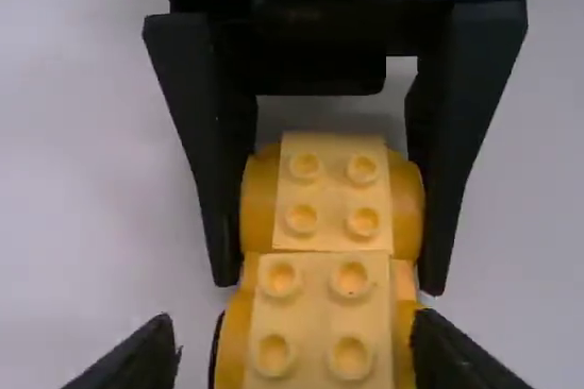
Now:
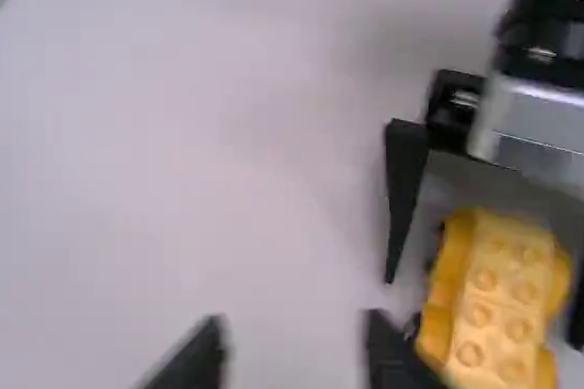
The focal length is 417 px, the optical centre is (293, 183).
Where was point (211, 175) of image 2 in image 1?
out of view
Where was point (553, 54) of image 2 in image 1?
moved
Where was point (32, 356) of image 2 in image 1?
out of view
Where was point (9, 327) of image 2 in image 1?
out of view
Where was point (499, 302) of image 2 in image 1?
[325, 249]
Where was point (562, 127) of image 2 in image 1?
out of view
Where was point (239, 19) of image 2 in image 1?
out of view
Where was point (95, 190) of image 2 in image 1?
out of view
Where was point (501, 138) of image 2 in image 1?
moved
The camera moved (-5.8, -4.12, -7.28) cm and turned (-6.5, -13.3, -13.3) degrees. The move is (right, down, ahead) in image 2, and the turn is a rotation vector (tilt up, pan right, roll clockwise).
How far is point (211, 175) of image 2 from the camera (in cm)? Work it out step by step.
In image 1: out of view, so can't triangulate
Depth ≈ 25.5 cm
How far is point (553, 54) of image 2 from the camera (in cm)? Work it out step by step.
In image 1: it moved, so can't triangulate
Depth ≈ 12.0 cm
